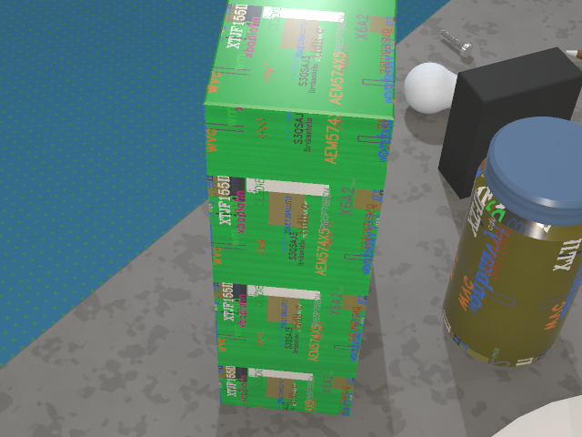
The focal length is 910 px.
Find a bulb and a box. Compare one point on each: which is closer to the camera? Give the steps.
Bulb: pixel (429, 87), depth ≈ 57.1 cm
Box: pixel (296, 193), depth ≈ 33.0 cm
Comparison: 33.0 < 57.1
Closer to the camera: box
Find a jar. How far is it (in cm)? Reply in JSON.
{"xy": [519, 245], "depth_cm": 39.3}
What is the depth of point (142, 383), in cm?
45.4
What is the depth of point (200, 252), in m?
0.511
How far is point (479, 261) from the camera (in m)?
0.418
